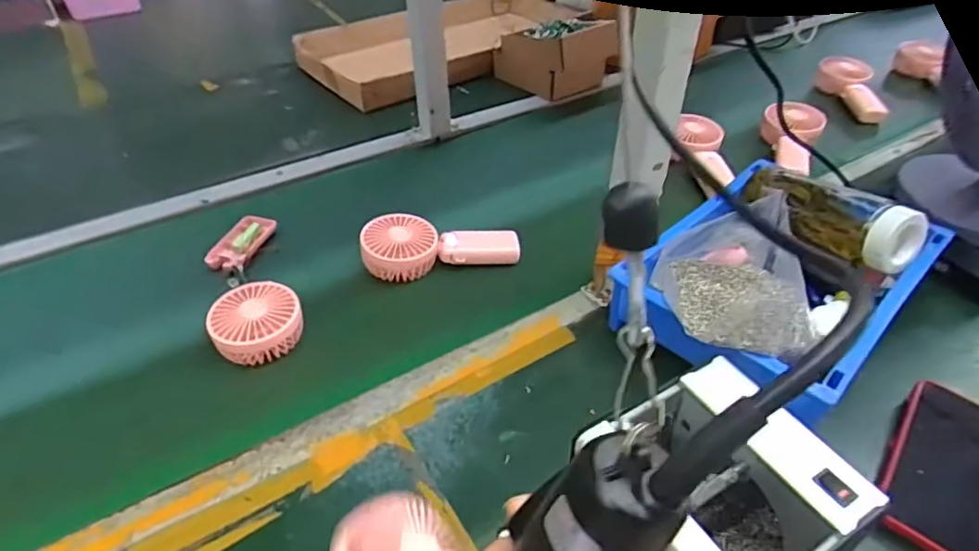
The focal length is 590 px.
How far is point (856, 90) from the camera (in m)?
1.00
